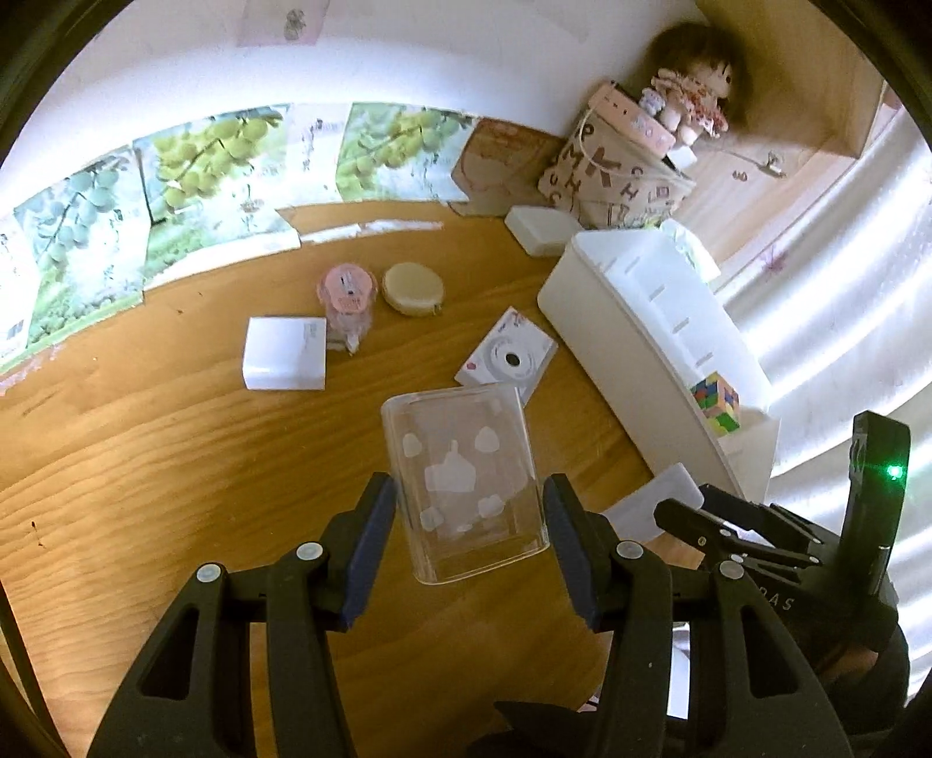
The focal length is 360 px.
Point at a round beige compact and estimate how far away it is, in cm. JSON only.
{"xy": [412, 288], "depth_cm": 28.4}
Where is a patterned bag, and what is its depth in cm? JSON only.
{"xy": [603, 177], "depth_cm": 38.7}
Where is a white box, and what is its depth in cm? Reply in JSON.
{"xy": [286, 351], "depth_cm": 20.5}
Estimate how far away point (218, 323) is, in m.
0.219
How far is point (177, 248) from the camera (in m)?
0.225
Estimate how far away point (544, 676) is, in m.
0.192
